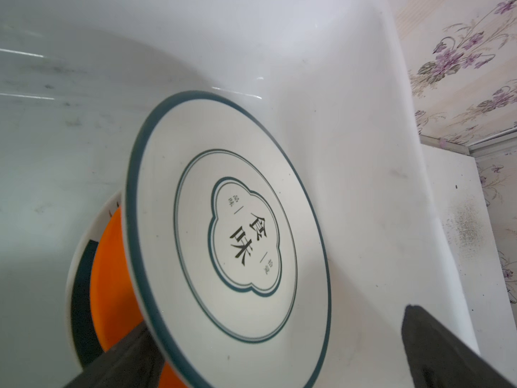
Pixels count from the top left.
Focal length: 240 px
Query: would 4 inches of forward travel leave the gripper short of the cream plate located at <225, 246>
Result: no
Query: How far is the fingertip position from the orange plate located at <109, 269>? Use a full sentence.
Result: Measured from the fingertips, the orange plate located at <109, 269> is 111 millimeters away.
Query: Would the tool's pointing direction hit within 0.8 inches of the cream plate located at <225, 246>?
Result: no
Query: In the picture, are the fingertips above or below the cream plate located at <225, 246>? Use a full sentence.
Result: The fingertips appear below the cream plate located at <225, 246> in the picture.
